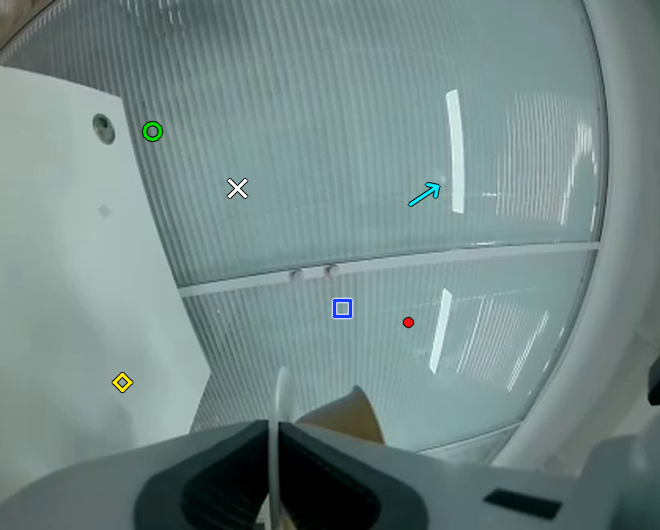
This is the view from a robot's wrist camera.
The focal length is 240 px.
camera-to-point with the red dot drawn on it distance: 77 cm.
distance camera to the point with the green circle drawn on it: 48 cm.
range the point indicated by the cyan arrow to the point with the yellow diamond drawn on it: 85 cm.
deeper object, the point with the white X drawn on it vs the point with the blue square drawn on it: The point with the blue square drawn on it.
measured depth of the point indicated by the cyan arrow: 65 cm.
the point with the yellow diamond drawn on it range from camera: 28 cm.
